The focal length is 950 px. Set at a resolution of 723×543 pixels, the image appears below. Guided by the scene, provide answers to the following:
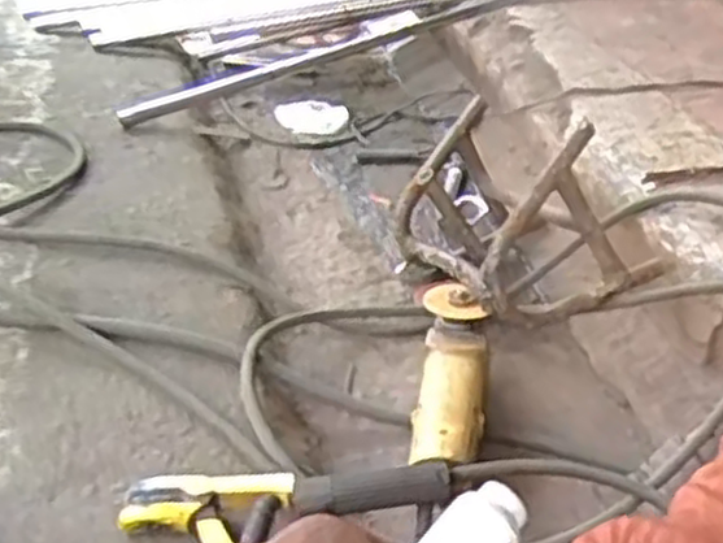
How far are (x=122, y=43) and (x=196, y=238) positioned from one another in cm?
69.1

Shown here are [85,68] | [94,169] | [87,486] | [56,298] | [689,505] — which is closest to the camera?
[689,505]

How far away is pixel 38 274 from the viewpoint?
3.447ft

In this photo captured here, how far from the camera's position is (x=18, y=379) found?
3.025 feet

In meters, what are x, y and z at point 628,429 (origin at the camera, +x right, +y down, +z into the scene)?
(0.272, 0.160, 0.945)

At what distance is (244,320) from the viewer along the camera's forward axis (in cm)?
103.4

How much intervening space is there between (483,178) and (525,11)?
1.983ft

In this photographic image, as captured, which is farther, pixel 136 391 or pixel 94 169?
pixel 94 169

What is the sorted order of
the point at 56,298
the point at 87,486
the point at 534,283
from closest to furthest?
the point at 87,486, the point at 56,298, the point at 534,283

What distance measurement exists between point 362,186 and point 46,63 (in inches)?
22.78

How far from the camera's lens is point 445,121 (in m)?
1.566

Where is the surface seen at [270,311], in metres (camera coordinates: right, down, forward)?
(-0.095, 0.042, 1.077)

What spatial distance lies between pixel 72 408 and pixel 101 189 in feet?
1.288

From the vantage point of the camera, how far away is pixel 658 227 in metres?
1.041

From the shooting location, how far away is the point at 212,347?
97.9cm

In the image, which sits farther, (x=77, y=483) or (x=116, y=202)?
(x=116, y=202)

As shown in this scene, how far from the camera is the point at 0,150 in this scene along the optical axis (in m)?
1.302

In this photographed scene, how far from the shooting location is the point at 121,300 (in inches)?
40.28

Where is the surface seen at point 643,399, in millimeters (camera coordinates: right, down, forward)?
(298, 135, 978)

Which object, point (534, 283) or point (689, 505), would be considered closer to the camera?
point (689, 505)

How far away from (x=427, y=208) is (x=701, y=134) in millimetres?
385

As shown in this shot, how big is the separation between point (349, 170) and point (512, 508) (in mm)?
1255

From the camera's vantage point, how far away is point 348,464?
3.019 ft
